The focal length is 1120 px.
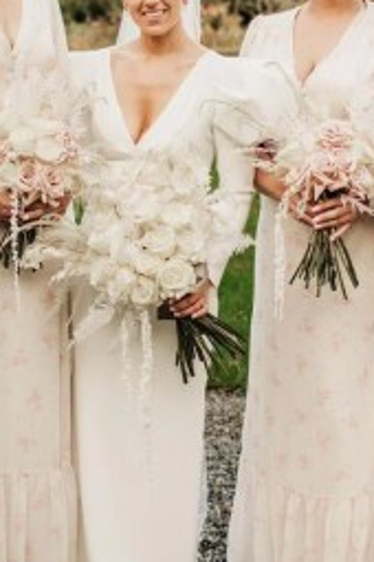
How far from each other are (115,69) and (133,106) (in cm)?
18

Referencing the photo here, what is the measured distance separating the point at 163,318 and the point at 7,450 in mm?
754

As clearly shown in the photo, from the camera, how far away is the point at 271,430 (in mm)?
4652

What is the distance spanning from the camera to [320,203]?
4.06 metres

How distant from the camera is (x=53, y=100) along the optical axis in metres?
3.88

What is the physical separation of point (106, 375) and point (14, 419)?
375 mm

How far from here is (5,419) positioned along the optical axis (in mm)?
4258

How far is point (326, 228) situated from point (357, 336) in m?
0.50

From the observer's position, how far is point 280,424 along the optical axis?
461cm

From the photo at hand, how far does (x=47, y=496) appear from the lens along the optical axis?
4353mm

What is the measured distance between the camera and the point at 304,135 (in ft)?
13.2

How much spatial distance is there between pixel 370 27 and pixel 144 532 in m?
2.16

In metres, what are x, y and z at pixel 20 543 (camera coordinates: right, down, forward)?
(-0.61, 0.96, 4.32)

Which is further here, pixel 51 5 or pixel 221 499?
pixel 221 499

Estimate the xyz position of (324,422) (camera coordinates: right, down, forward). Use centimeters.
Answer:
(54, 55, 446)

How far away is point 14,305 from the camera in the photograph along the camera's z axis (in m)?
4.21

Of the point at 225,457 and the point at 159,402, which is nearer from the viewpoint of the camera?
the point at 159,402

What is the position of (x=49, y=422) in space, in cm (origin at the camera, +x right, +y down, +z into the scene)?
(-52, 52, 433)

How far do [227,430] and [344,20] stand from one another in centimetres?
332

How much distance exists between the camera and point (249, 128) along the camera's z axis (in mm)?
4190

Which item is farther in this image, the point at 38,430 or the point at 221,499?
the point at 221,499
